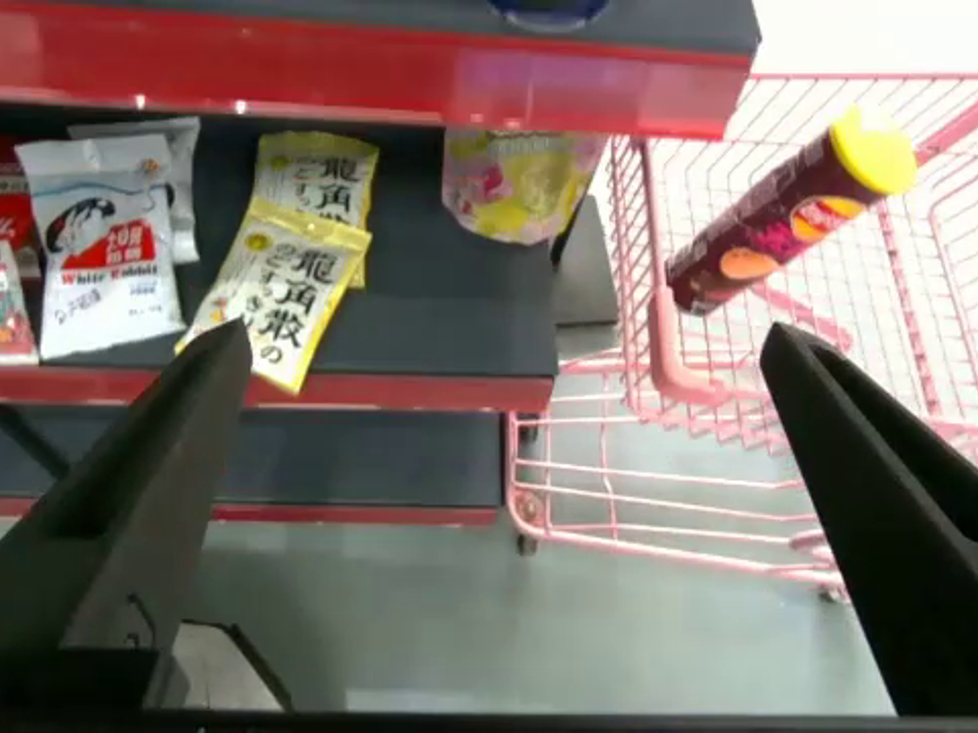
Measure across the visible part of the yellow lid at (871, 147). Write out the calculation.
Physical span ≈ 6.7 cm
Endpoints: (843, 114), (908, 190)
Span in the image = √((908 - 843)² + (190 - 114)²) = 100 px
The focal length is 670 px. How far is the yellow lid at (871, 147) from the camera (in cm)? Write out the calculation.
Depth = focal length · physical span / span in the image = 670 · 6.7 / 100 = 44.9 cm
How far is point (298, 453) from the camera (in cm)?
103.3
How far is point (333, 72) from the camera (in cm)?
29.3
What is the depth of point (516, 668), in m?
1.058
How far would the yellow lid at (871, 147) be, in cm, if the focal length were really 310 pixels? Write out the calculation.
Depth = focal length · physical span / span in the image = 310 · 6.7 / 100 = 20.8 cm
